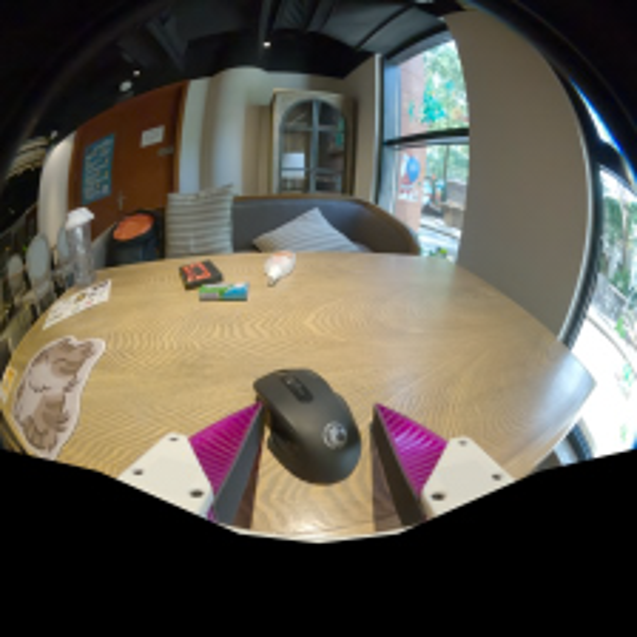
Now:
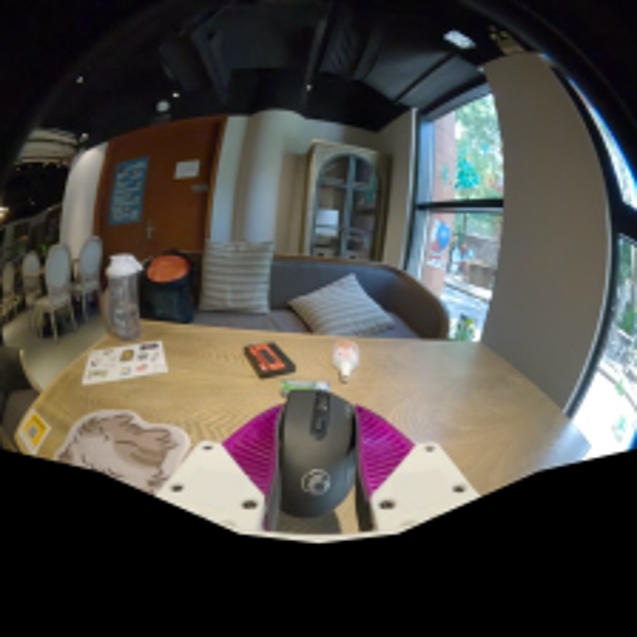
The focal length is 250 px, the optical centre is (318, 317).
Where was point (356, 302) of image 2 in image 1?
[320, 234]
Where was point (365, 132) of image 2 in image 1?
[329, 78]
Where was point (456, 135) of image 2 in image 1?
[421, 75]
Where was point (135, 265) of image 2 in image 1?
[87, 215]
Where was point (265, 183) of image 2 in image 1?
[229, 135]
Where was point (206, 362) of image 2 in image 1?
[142, 286]
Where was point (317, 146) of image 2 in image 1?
[278, 94]
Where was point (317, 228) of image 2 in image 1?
[283, 172]
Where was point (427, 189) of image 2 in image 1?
[395, 126]
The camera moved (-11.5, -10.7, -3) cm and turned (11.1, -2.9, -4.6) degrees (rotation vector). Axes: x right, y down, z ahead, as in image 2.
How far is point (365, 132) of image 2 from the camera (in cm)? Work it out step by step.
Same point in image 1: (329, 78)
Lens distortion: too large to triangulate
Depth ≈ 235.4 cm
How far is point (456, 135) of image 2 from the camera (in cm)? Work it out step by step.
Same point in image 1: (421, 75)
Lens distortion: too large to triangulate
Depth ≈ 133.9 cm
